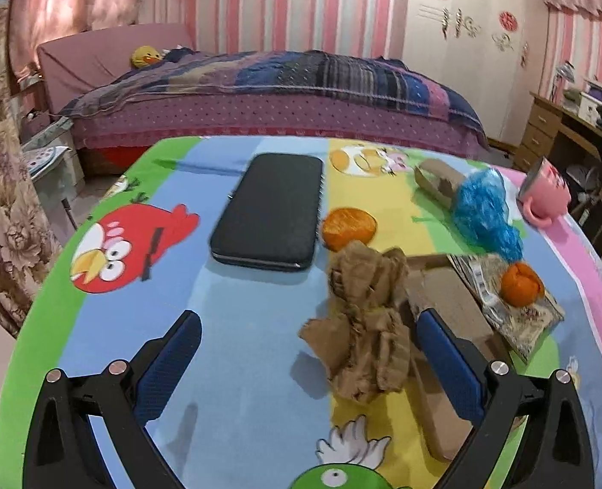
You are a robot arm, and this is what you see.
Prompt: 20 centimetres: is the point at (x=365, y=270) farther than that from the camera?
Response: No

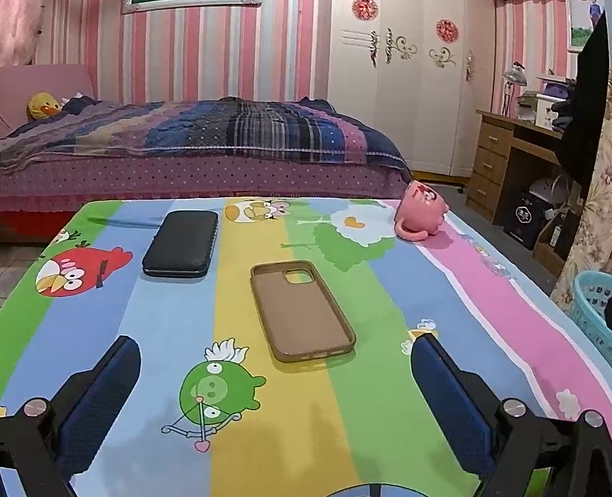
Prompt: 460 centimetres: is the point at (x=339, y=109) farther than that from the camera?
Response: No

